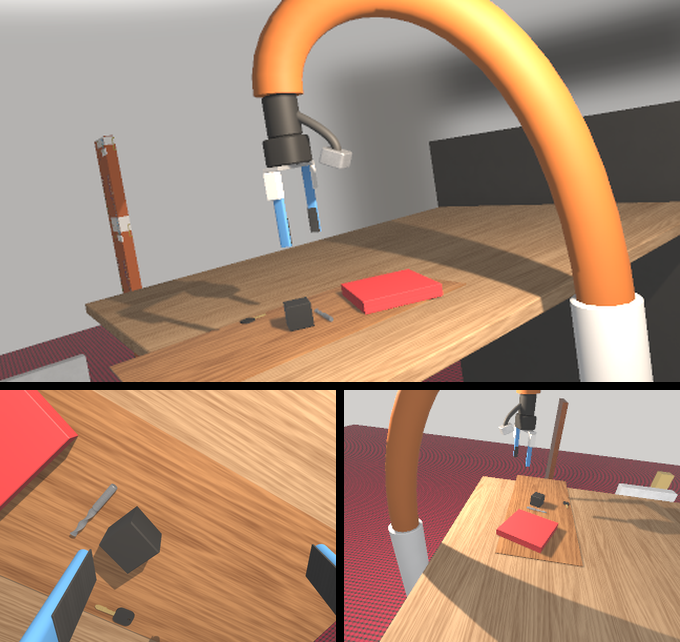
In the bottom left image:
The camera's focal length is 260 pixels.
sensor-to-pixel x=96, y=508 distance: 26.8 centimeters
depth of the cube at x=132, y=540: 24.3 centimeters
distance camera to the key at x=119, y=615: 33.0 centimeters
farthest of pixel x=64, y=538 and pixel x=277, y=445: Pixel x=64, y=538
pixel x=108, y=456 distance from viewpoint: 25.4 centimeters
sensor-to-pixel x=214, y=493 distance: 26.6 centimeters
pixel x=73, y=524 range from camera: 28.5 centimeters
